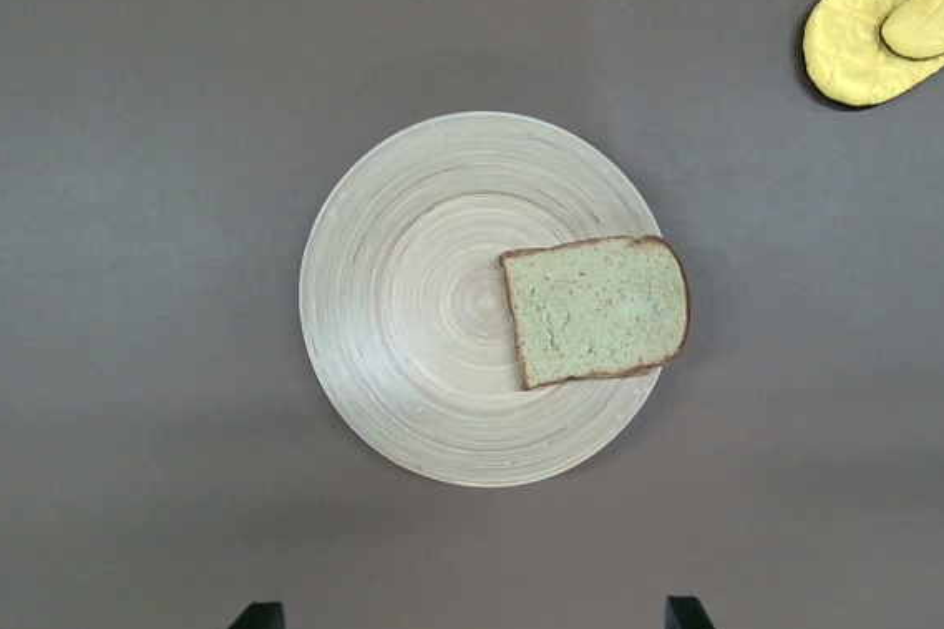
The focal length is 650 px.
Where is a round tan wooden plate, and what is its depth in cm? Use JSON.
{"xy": [417, 312], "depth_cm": 55.0}
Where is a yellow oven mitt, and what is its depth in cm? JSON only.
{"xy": [905, 20], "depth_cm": 50.1}
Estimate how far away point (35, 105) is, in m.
0.535
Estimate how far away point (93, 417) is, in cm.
56.8
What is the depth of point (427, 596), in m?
0.588
